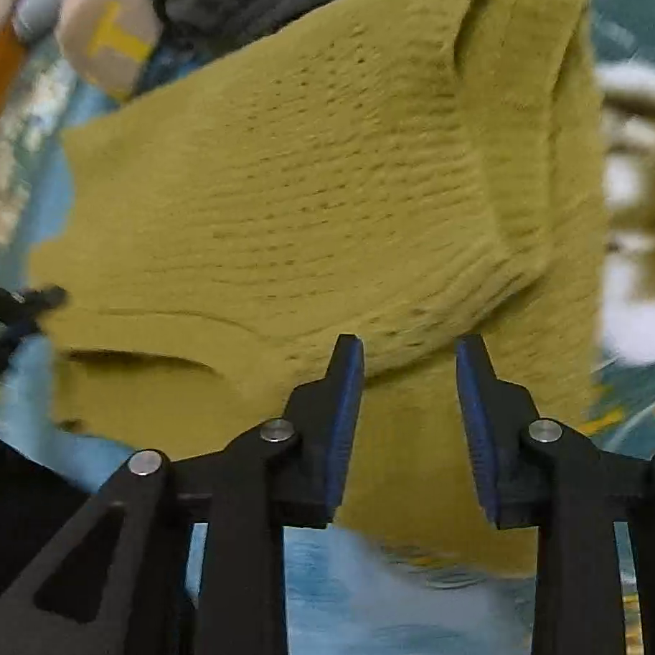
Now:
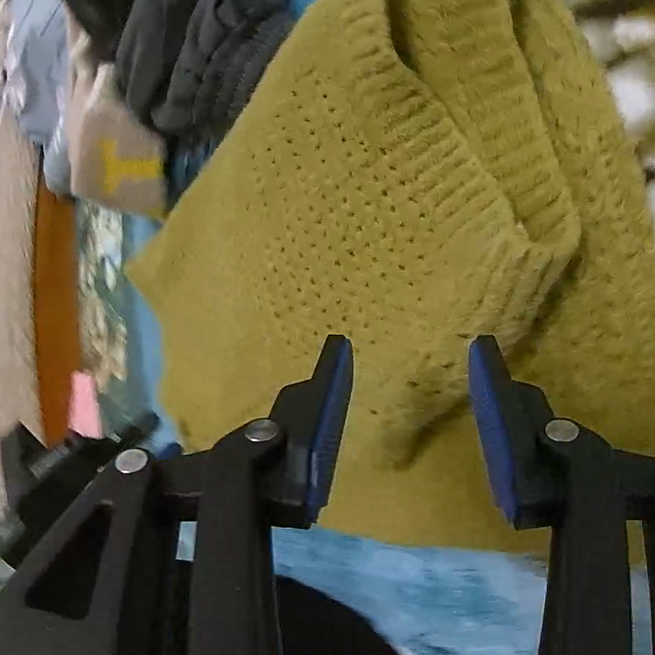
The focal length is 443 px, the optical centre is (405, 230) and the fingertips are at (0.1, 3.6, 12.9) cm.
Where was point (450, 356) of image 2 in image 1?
[395, 326]
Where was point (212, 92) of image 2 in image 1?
[236, 9]
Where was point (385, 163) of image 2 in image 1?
[391, 142]
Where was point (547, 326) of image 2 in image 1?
[484, 332]
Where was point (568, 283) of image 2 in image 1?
[517, 302]
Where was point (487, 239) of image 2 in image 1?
[468, 238]
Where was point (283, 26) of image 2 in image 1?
out of view
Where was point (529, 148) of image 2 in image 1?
[527, 182]
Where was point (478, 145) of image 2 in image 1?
[483, 161]
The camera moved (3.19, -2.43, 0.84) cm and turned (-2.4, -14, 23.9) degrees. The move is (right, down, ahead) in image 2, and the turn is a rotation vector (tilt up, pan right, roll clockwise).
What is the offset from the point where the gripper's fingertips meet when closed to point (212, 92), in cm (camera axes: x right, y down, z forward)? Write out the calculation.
In image 1: (236, 9)
Lens distortion: too large to triangulate
Estimated depth: about 30.3 cm
Right of the camera: about -14.7 cm
Down from the camera: about -10.5 cm
Offset = (right, down, depth) - fingertips = (-14.7, -10.5, 30.3) - (0.1, 3.6, 12.9) = (-14.8, -14.1, 17.4) cm
Would the fingertips close on that exact spot? no
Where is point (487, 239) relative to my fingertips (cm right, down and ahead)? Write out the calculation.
In image 1: (468, 238)
Lens distortion: small
Corrected for the turn = (468, 238) rotated by (2.4, 14, -23.9) degrees = (575, 168)
Disparity in x = 575 - 487 = 88 px
Pixels from centre = 575 - 405 = 170 px
Depth = (focal length * move right - pixels from centre * move ahead) / disparity = (443 * 3.19 - 170 * 0.84) / 88 = (1413.17 - 142.8) / 88 = 1270.37 / 88 = 14.4 cm
Right of the camera = (x - centre x) * depth / focal length = (487 - 405) * 14.4 / 443 = 2.7 cm
Down from the camera = (y - centre y) * depth / focal length = (239 - 230) * 14.4 / 443 = 0.3 cm
Offset = (right, down, depth) - fingertips = (2.7, 0.3, 14.4) - (0.1, 3.6, 12.9) = (2.6, -3.3, 1.5) cm
Would the fingertips close on that exact spot? no
